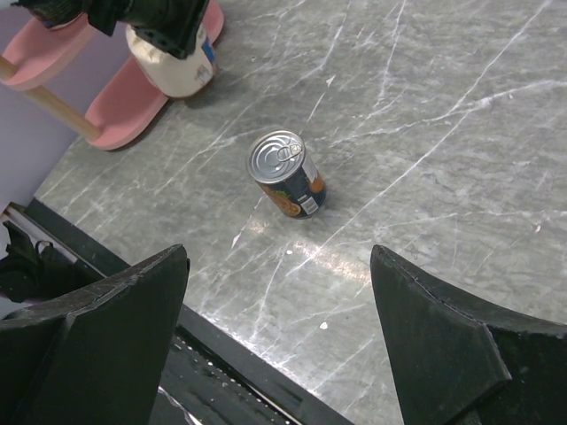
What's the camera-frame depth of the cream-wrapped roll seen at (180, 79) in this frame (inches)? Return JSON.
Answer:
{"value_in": 22.7}
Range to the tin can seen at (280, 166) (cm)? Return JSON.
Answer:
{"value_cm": 40.3}
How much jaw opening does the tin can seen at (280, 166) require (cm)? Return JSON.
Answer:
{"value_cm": 6.5}
